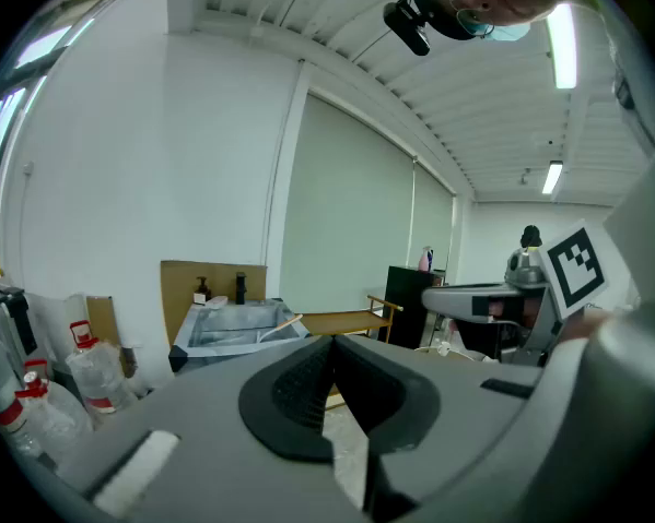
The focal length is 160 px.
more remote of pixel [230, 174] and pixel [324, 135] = pixel [324, 135]
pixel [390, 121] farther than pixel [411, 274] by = 0.7 feet
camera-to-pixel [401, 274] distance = 4.3 feet
